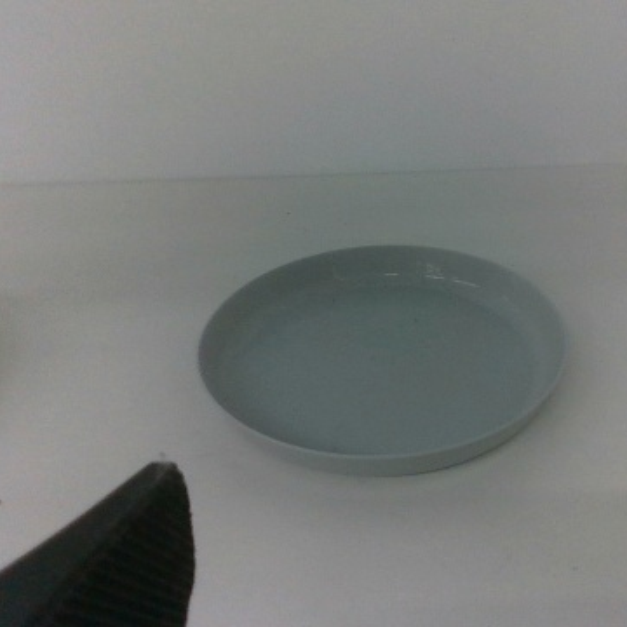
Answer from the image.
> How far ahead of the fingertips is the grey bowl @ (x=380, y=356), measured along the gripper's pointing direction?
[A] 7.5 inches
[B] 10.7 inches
B
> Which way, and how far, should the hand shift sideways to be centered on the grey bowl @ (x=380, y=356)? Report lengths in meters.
0.012 meters to the left
